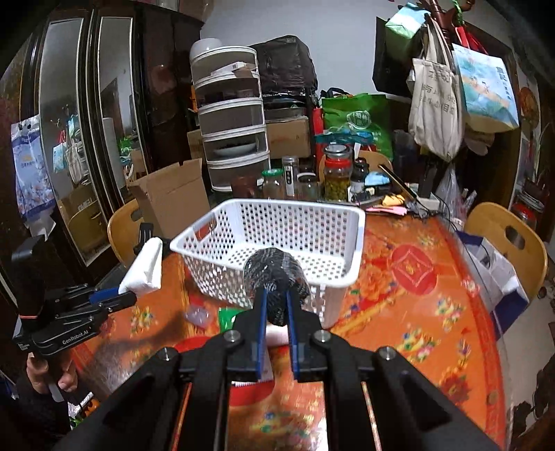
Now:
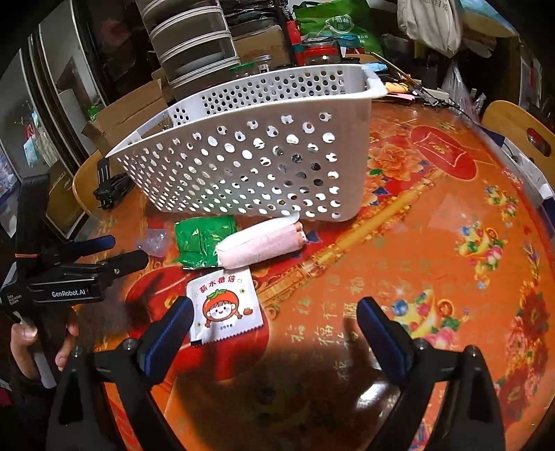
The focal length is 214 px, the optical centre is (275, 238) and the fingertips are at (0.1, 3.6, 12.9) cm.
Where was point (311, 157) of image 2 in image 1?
[311, 299]
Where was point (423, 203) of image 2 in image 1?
[381, 316]
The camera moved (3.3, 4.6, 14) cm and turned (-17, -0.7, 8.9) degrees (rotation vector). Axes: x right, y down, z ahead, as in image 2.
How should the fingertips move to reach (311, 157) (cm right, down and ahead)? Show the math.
Match in image 1: (311, 299)
Lens distortion: too large to triangulate
Depth ≈ 13.4 cm
Right of the camera ≈ 2.4 cm
Down from the camera ≈ -5.4 cm
Offset = (right, down, depth) - fingertips = (2.4, -5.4, 13.4) - (0.1, 3.6, 12.9) = (2.3, -9.0, 0.5) cm
Between the fingers? no
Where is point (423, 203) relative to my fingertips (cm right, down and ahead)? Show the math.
Match in image 1: (381, 316)
Lens distortion: too large to triangulate
Depth ≈ 18.9 cm
Right of the camera ≈ 16.1 cm
Down from the camera ≈ -3.7 cm
Offset = (right, down, depth) - fingertips = (16.1, -3.7, 18.9) - (0.1, 3.6, 12.9) = (16.0, -7.3, 6.0) cm
Between the fingers? no
